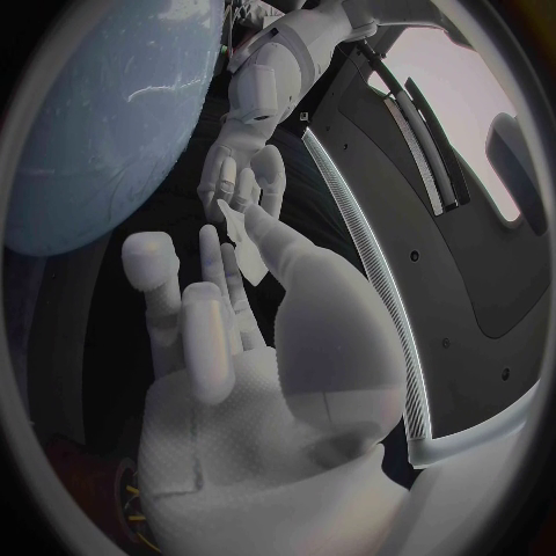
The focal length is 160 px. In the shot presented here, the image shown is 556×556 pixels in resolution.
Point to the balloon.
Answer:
(104,116)

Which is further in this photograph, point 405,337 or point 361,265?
point 361,265

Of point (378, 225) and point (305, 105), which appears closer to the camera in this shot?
point (378, 225)

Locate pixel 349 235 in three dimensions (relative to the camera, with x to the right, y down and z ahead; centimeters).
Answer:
(84.4, -37.2, 160.5)

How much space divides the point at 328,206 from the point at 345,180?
1.407 ft

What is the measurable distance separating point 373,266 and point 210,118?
6.702 ft

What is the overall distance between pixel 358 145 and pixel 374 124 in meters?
0.289

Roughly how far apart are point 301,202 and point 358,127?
120.6cm

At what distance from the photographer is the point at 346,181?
1.640 meters

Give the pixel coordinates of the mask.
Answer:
(243, 242)

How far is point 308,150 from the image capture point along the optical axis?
2.226m

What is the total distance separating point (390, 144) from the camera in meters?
1.073

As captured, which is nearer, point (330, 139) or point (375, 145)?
point (375, 145)

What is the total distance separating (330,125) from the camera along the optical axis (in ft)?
5.938

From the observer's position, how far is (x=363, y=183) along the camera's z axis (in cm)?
144.2

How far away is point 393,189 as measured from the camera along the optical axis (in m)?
1.132

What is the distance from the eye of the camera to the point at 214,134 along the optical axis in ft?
3.581

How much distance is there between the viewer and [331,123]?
1788 mm

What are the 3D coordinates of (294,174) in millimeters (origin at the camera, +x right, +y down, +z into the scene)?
(224, -882, 1523)
